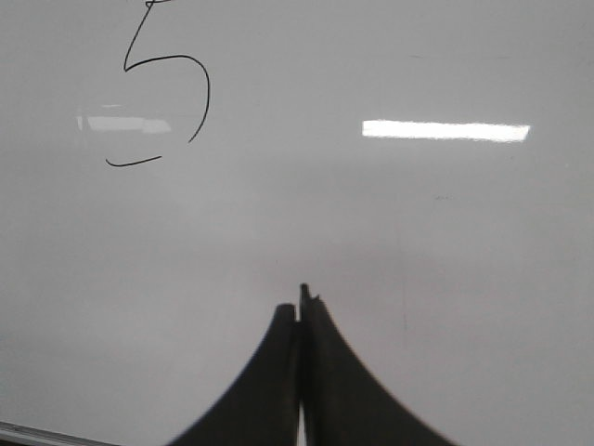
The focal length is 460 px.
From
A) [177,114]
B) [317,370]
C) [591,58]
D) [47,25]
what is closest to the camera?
[317,370]

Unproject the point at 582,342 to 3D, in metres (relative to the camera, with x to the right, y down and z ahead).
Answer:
(0.192, 0.087, 0.308)

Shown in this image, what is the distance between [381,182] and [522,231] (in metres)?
0.102

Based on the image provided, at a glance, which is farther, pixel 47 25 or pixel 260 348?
pixel 47 25

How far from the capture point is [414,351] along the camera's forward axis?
0.333 meters

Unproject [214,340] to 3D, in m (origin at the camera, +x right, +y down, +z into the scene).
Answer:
(-0.064, 0.104, 0.370)

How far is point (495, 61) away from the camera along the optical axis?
0.319 m

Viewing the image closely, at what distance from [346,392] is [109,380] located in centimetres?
38.4

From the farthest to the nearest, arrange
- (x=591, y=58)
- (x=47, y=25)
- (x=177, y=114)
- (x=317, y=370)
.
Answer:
1. (x=47, y=25)
2. (x=177, y=114)
3. (x=591, y=58)
4. (x=317, y=370)

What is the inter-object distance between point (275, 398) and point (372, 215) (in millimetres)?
277

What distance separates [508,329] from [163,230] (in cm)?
27.2

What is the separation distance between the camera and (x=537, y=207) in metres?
0.316

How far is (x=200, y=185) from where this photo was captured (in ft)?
1.222

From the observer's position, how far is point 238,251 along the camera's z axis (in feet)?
1.200

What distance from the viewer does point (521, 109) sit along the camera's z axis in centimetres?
31.7

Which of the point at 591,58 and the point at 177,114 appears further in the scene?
the point at 177,114

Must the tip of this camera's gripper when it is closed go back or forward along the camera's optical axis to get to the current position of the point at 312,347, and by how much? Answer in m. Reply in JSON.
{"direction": "back", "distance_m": 0.027}

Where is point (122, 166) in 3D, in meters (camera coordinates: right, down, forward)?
(-0.146, -0.038, 0.389)

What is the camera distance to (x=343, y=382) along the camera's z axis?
0.077m

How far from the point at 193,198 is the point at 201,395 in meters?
0.160

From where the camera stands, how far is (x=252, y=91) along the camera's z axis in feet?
1.180

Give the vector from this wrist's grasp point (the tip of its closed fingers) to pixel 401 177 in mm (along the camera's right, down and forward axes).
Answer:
(76, -58, 220)

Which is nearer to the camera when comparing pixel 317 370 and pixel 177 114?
pixel 317 370

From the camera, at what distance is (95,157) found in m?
0.395

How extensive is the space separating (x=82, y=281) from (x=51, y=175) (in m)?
0.097

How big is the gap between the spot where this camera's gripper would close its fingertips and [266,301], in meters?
0.247

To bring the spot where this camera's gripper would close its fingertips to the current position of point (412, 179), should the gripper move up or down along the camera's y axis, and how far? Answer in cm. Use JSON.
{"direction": "up", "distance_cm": 5.6}
